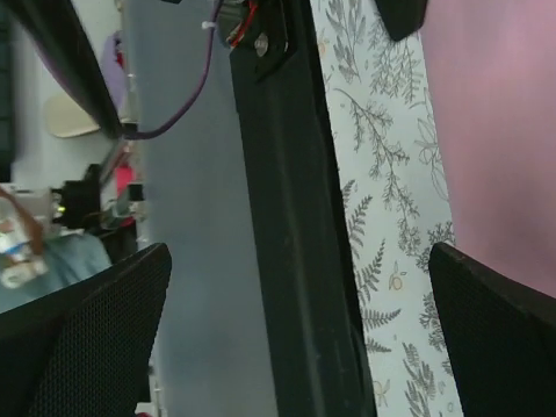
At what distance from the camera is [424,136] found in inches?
9.77

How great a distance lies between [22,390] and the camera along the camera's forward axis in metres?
0.075

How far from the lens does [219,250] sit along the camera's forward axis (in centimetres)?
50.4

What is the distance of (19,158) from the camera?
81.88 inches

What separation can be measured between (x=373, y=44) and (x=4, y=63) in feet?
7.471

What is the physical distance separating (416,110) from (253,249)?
0.226m

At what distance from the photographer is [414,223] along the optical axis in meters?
0.257

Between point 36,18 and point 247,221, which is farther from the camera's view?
point 247,221

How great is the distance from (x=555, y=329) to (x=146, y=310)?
3.88 inches

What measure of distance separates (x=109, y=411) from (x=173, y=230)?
54.4cm

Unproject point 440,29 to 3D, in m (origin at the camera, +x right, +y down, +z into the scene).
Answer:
(0.086, -0.095, 0.234)

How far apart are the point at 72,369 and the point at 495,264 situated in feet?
0.623

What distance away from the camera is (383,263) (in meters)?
0.282

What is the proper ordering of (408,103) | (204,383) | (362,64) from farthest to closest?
(204,383) → (362,64) → (408,103)

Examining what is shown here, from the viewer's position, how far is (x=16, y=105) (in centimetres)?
208.7

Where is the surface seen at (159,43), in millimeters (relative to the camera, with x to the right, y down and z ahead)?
(-172, -241, 666)

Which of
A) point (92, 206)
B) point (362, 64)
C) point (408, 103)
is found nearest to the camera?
point (408, 103)

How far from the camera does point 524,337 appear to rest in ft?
0.274

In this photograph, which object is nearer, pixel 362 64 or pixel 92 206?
pixel 362 64

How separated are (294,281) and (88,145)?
80.98 inches

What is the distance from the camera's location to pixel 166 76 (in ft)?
2.113

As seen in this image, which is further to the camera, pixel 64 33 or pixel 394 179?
pixel 394 179

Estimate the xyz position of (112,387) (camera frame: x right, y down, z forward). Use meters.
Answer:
(-0.038, 0.041, 0.107)
